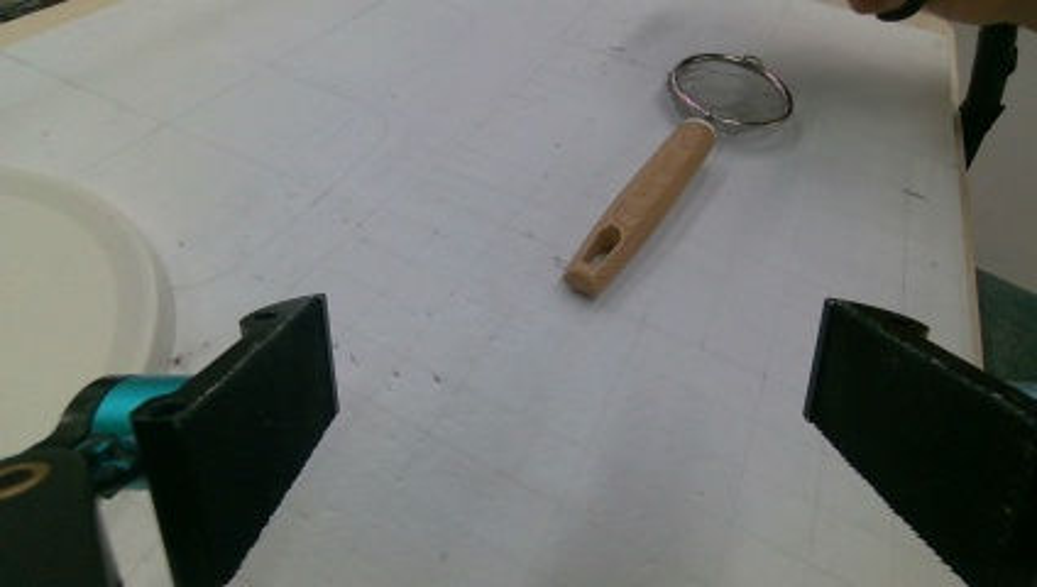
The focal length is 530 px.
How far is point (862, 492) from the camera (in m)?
0.173
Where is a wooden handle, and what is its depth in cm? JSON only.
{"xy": [639, 209], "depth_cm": 22.8}
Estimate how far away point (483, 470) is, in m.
0.167
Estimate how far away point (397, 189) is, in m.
0.250
